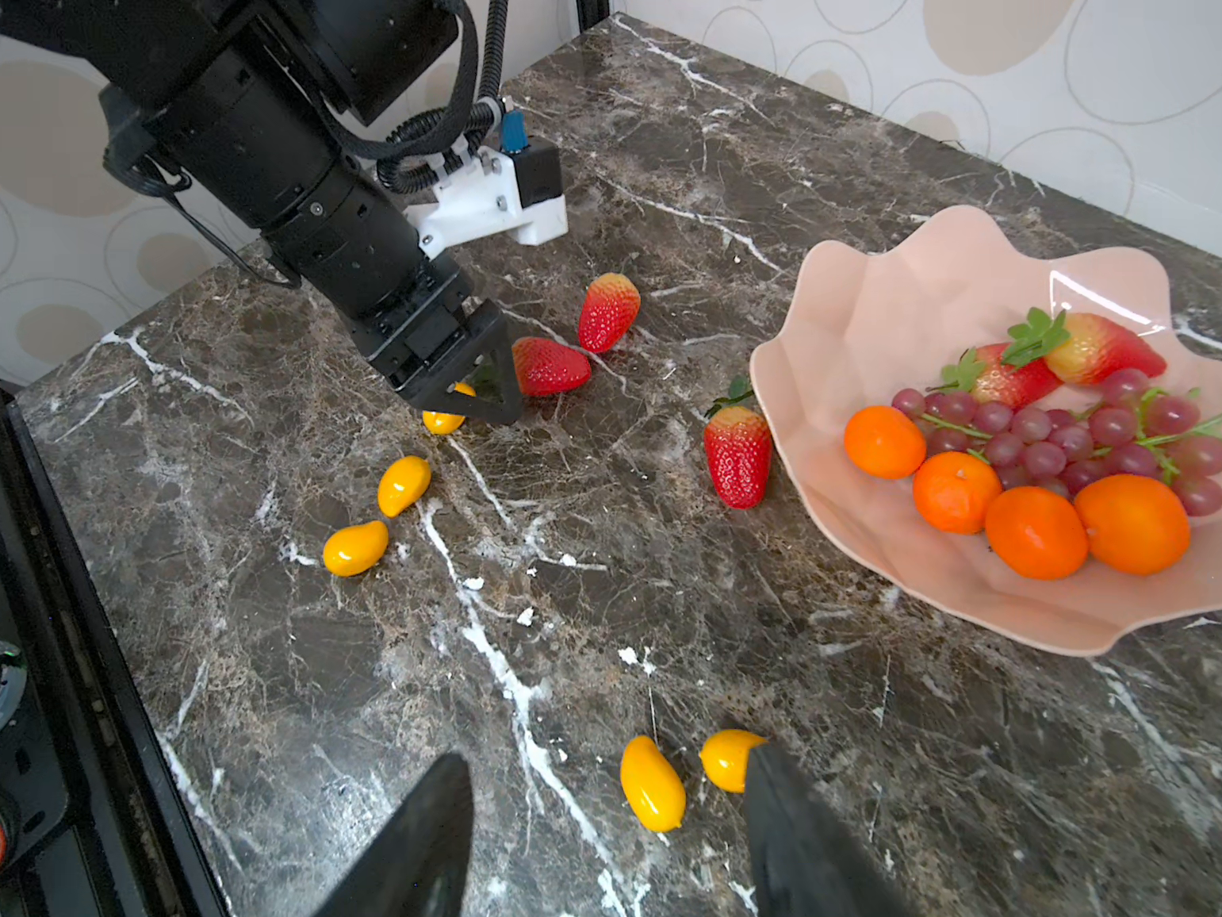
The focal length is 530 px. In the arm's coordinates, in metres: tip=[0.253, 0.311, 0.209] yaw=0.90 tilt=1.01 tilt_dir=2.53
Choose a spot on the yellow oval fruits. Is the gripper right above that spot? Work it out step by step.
Yellow oval fruits: pixel (651, 783)
Going straight down, the gripper lands at: (645, 797)
Gap right in the image: about 0.003 m
Gap up in the image: about 0.005 m
Image right, in the arm's axes = (cos(yaw), sin(yaw)) = (cos(0.90), sin(0.90)) = (0.622, 0.783)
Image up, in the arm's axes = (-sin(yaw), cos(yaw)) = (-0.783, 0.622)
Move = gap right * image right + gap up * image up = 0.003 * (0.622, 0.783) + 0.005 * (-0.783, 0.622) = (-0.002, 0.005) m
Target = tip + move = (0.253, 0.311) + (-0.002, 0.005) = (0.251, 0.316) m
Length of the move = sqrt((-0.002)^2 + 0.005^2) = 0.005 m
Lined up (within 0.02 m)? 0.005 < 0.02, so yes
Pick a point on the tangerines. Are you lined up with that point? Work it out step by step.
Tangerines: pixel (1036, 531)
Going straight down, the gripper lands at: (645, 797)
Gap right in the image: about 0.191 m
Gap up in the image: about 0.098 m
Image right, in the arm's axes = (cos(yaw), sin(yaw)) = (cos(0.90), sin(0.90)) = (0.622, 0.783)
Image up, in the arm's axes = (-sin(yaw), cos(yaw)) = (-0.783, 0.622)
Move = gap right * image right + gap up * image up = 0.191 * (0.622, 0.783) + 0.098 * (-0.783, 0.622) = (0.042, 0.211) m
Target = tip + move = (0.253, 0.311) + (0.042, 0.211) = (0.295, 0.522) m
Length of the move = sqrt(0.042^2 + 0.211^2) = 0.215 m
Lined up (within 0.02 m)? 0.215 >= 0.02, so no
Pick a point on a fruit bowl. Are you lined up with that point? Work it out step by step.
Fruit bowl: pixel (913, 281)
Going straight down, the gripper lands at: (645, 797)
Gap right in the image: about 0.186 m
Gap up in the image: about 0.268 m
Image right, in the arm's axes = (cos(yaw), sin(yaw)) = (cos(0.90), sin(0.90)) = (0.622, 0.783)
Image up, in the arm's axes = (-sin(yaw), cos(yaw)) = (-0.783, 0.622)
Move = gap right * image right + gap up * image up = 0.186 * (0.622, 0.783) + 0.268 * (-0.783, 0.622) = (-0.094, 0.312) m
Target = tip + move = (0.253, 0.311) + (-0.094, 0.312) = (0.159, 0.623) m
Length of the move = sqrt((-0.094)^2 + 0.312^2) = 0.326 m
Lined up (within 0.02 m)? 0.326 >= 0.02, so no
